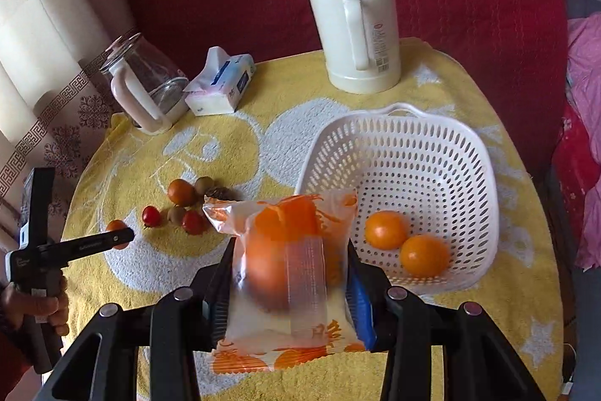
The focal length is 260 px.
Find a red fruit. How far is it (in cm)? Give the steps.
Position in the image: (196, 224)
Edge pixels: (186, 211), (201, 233)
Size in pixels = sqrt((201 - 186)^2 + (233 - 211)^2) = 27 px
Physical size: about 3.2 cm
Distance from the camera = focal length * physical size / size in pixels = 260 * 3.2 / 27 = 30.8 cm
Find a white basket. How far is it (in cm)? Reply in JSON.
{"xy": [425, 167], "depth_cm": 25.0}
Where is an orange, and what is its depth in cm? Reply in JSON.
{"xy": [386, 230], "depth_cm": 20.9}
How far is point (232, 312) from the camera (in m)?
0.08
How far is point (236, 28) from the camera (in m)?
0.81
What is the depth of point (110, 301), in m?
0.28
